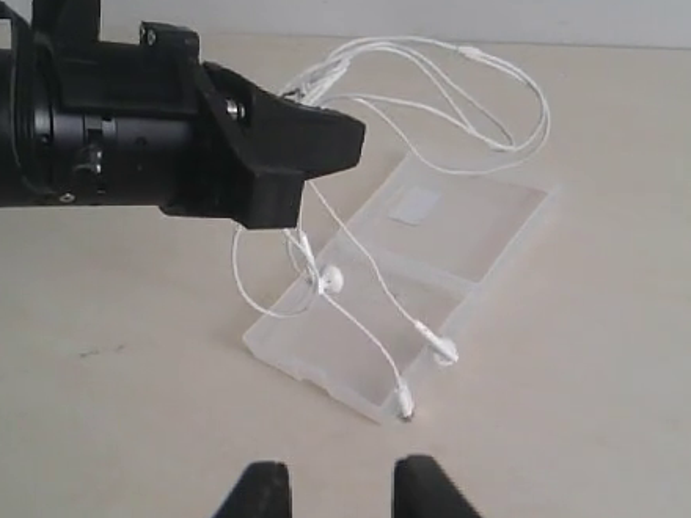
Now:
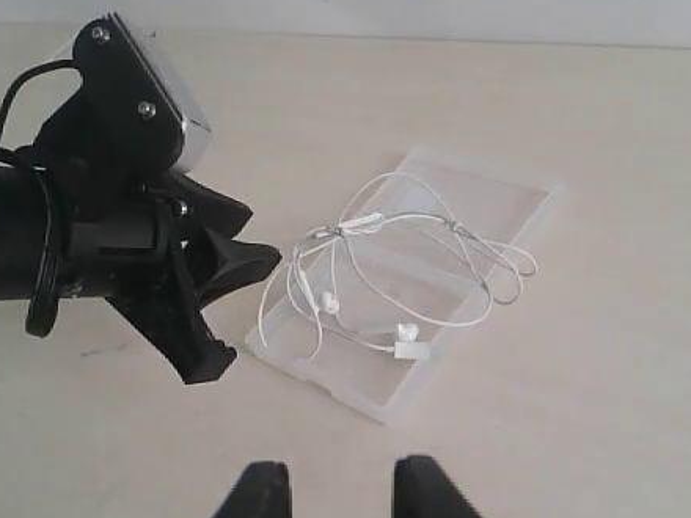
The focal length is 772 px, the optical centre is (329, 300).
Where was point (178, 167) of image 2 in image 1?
moved
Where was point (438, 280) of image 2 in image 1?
[436, 280]
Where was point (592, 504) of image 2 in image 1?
[590, 504]
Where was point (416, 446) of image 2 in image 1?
[415, 446]
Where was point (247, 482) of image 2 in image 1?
on the gripper
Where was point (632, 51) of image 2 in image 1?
[629, 51]
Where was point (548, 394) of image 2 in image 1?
[546, 395]
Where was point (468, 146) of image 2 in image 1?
[466, 147]
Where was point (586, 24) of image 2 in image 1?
[584, 24]
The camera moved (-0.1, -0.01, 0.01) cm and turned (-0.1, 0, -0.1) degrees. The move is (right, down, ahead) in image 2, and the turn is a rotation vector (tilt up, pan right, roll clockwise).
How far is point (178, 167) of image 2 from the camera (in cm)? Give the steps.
Match in image 1: it moved, so can't triangulate
Estimated depth ≈ 28.7 cm
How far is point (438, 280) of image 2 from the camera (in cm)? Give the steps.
Match in image 1: (436, 280)
Lens distortion: small
With the camera's turn undone = (436, 280) rotated by (0.1, 0, 0.1) degrees = (436, 279)
Disparity in x = 436 - 438 = -2 px, too small to triangulate
Estimated depth ≈ 47.2 cm
